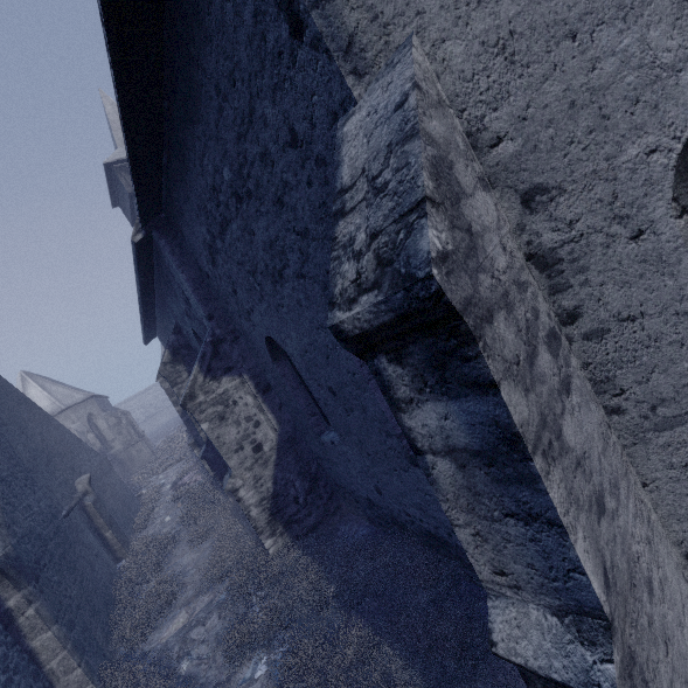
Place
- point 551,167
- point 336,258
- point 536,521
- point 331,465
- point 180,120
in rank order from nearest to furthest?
1. point 536,521
2. point 336,258
3. point 551,167
4. point 180,120
5. point 331,465

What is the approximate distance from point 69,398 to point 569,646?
37749 millimetres

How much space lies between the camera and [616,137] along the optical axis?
2.07m

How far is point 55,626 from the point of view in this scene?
652 centimetres

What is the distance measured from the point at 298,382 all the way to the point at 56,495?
9316mm

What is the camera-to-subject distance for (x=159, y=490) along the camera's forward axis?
19.1 meters

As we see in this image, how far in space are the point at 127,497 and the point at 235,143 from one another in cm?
1880

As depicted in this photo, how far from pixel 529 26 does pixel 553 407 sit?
206 centimetres

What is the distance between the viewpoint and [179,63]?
12.9ft

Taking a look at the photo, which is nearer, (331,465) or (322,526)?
(331,465)

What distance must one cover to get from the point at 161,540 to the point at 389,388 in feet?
43.9

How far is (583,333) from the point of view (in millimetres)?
2406

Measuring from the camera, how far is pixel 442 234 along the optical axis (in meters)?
1.60

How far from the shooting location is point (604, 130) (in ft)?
6.82

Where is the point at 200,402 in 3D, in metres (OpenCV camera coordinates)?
(-2.80, 1.15, 7.31)

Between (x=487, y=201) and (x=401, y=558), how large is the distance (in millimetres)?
5372

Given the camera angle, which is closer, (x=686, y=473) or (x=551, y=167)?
(x=551, y=167)

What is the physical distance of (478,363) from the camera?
5.16ft

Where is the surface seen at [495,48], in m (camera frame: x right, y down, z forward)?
(0.86, -1.67, 2.12)

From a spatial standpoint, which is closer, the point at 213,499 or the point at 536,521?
the point at 536,521

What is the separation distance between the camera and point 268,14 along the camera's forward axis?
2.63 metres

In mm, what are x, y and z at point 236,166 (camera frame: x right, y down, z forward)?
(-1171, -1934, 4110)

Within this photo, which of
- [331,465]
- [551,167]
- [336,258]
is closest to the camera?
[336,258]
